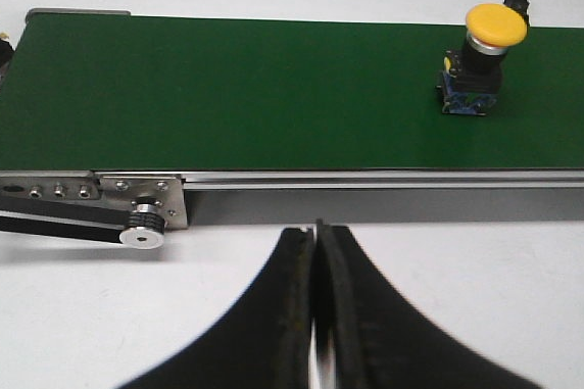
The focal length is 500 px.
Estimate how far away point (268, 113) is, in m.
0.348
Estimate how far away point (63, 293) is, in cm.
32.9
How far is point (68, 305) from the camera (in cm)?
32.5
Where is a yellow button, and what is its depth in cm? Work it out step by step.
Location: (496, 25)
Opposite edges: (467, 25), (526, 25)
Span in the image = 526 - 467 = 59 px
Real span ~ 3.7 cm
Depth = focal length * real span / span in the image = 500 * 3.7 / 59 = 31.4 cm
